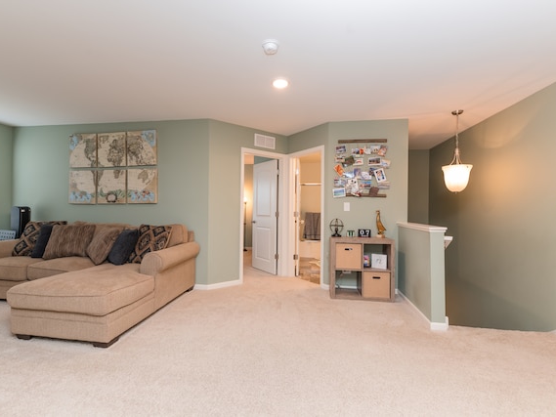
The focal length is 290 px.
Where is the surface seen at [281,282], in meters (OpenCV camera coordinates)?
(0.05, 1.10, 4.30)

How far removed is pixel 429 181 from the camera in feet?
18.9

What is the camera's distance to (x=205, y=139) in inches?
152

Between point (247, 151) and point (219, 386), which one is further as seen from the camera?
point (247, 151)

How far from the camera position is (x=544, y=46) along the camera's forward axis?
7.05ft

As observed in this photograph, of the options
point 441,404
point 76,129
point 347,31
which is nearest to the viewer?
point 441,404

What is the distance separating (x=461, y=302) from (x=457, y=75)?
3.39 m

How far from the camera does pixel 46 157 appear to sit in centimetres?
423

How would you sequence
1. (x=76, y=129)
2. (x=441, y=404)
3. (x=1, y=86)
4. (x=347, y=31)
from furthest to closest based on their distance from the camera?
(x=76, y=129)
(x=1, y=86)
(x=347, y=31)
(x=441, y=404)

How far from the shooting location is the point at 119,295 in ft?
7.48

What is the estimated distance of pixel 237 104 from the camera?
3.34 meters

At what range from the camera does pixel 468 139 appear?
430cm

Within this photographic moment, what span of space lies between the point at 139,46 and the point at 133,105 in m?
1.44

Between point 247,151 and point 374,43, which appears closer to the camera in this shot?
point 374,43

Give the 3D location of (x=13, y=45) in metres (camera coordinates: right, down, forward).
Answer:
(-1.99, -1.22, 2.11)

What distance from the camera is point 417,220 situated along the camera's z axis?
580cm

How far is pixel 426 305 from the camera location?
2881mm

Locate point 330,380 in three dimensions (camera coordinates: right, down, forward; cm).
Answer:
(33, 108, 183)

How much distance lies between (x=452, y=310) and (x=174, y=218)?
180 inches

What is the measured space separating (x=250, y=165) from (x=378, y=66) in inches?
210

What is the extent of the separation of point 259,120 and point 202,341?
9.21 ft

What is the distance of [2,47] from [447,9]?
3.13m
